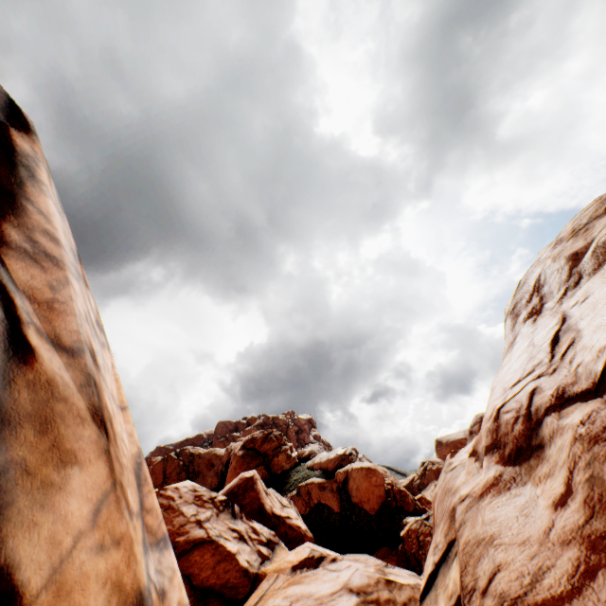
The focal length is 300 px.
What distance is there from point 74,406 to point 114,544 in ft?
5.05

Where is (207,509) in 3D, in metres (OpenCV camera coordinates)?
(-4.87, 10.58, 15.50)

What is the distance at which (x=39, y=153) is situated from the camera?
16.7ft

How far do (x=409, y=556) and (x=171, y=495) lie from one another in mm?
25161

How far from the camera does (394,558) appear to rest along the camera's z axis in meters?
28.2

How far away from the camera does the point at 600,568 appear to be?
12.3 feet

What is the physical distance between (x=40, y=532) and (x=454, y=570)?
7.96 m

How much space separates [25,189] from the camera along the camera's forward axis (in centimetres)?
434

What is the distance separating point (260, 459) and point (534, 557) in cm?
5638

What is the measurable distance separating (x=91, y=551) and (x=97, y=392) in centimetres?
180

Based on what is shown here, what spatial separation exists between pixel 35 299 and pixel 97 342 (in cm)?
163

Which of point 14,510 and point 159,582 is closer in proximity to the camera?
point 14,510

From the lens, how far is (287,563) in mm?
12984

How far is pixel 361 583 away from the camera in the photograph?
8703 millimetres

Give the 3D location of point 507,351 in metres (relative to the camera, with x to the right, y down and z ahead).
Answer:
(8.08, 1.93, 11.99)

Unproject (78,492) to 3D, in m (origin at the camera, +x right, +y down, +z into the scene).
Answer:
(-2.22, 1.87, 2.99)

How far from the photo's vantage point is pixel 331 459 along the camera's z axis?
43.6 metres

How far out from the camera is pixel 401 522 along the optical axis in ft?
107

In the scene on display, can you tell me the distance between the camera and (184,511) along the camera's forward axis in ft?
49.2

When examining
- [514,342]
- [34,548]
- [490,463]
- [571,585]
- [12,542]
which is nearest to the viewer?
[12,542]

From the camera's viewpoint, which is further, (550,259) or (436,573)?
(550,259)

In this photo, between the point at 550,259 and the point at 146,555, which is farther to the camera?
the point at 550,259

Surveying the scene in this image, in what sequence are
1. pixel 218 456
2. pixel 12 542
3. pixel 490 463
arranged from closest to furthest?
pixel 12 542
pixel 490 463
pixel 218 456
